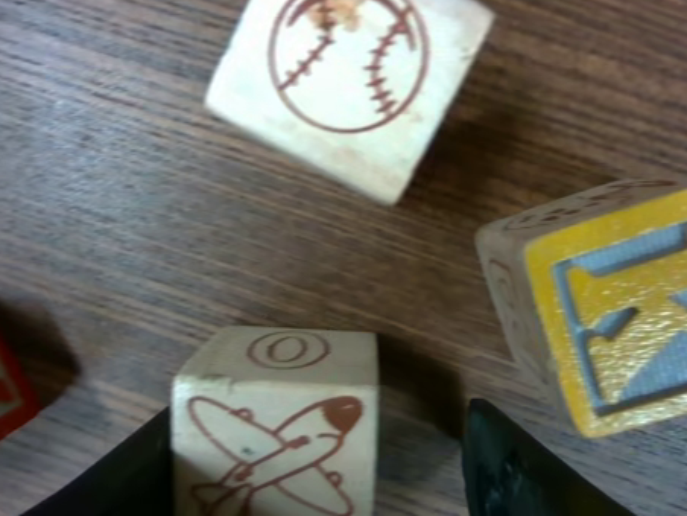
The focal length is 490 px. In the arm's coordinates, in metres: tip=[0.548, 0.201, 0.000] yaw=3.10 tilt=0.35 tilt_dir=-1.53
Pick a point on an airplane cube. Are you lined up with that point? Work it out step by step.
Airplane cube: at (278, 426)
Spot straight below the gripper: (331, 422)
Offset right in the image ≈ -0.007 m
Offset up in the image ≈ 0.010 m
Image right, in the arm's axes = (cos(yaw), sin(yaw)) = (cos(3.10), sin(3.10)) = (-0.999, 0.042)
Image up, in the arm's axes = (-sin(yaw), cos(yaw)) = (-0.042, -0.999)
Move = offset right × image right + offset up × image up = -0.007 × (-0.999, 0.042) + 0.010 × (-0.042, -0.999) = (0.007, -0.010) m
New position = tip + move = (0.548, 0.201) + (0.007, -0.010) = (0.555, 0.191) m
Distance to move = √(0.007² + (-0.010)²) = 0.012 m
Lined up (within 0.02 m)? 0.012 < 0.02, so yes
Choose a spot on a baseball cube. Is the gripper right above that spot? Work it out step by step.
Baseball cube: at (351, 60)
Spot straight below the gripper: (331, 422)
Offset right in the image ≈ 0.002 m
Offset up in the image ≈ 0.061 m
Image right, in the arm's axes = (cos(yaw), sin(yaw)) = (cos(3.10), sin(3.10)) = (-0.999, 0.042)
Image up, in the arm's axes = (-sin(yaw), cos(yaw)) = (-0.042, -0.999)
Move = offset right × image right + offset up × image up = 0.002 × (-0.999, 0.042) + 0.061 × (-0.042, -0.999) = (-0.005, -0.061) m
New position = tip + move = (0.548, 0.201) + (-0.005, -0.061) = (0.543, 0.140) m
Distance to move = √((-0.005)² + (-0.061)²) = 0.061 m
Lined up (within 0.02 m)? 0.061 ≥ 0.02, so no
